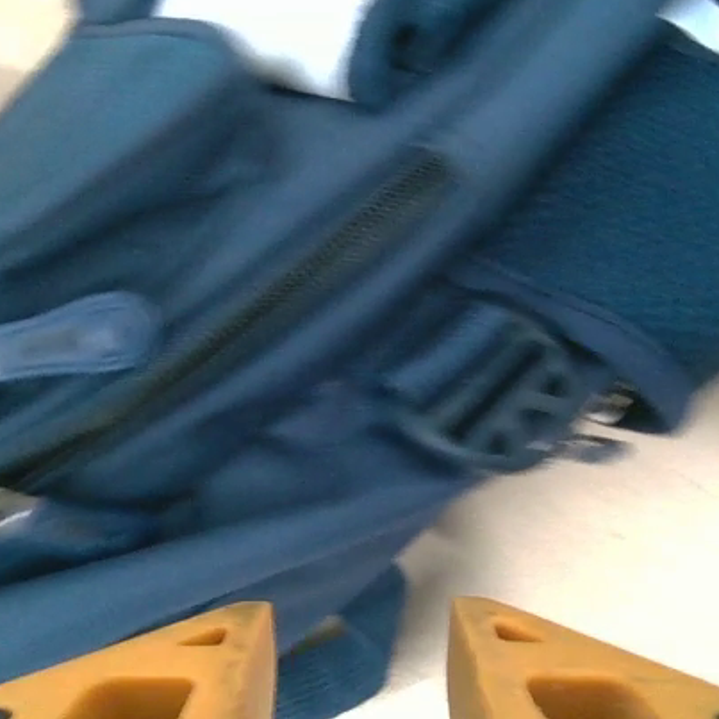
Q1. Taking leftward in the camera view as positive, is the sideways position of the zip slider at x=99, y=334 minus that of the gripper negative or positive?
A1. positive

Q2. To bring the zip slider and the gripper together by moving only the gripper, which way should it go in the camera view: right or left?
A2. left

